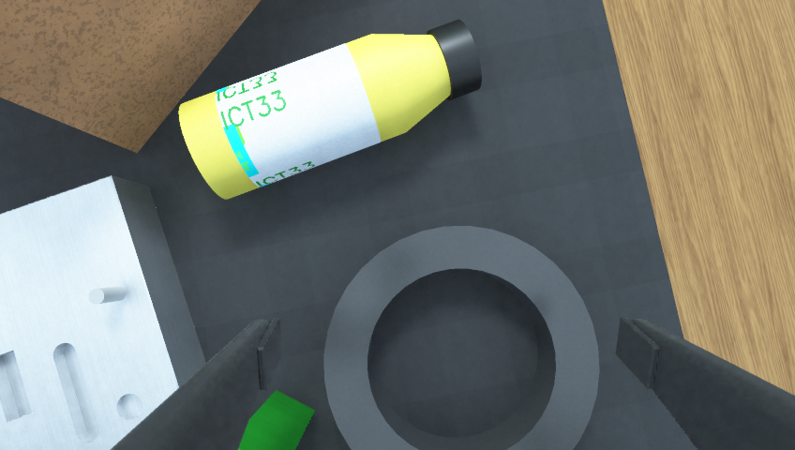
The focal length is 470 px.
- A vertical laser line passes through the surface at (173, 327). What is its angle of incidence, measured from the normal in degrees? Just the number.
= 90
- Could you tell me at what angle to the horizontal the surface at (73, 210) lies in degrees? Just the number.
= 0
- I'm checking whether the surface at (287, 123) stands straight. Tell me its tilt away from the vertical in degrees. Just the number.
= 70
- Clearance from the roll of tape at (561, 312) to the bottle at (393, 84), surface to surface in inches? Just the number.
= 1.7
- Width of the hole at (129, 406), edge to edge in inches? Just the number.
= 0.4
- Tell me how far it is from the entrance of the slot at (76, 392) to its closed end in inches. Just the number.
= 0.2
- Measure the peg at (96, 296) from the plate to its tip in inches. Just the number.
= 0.6
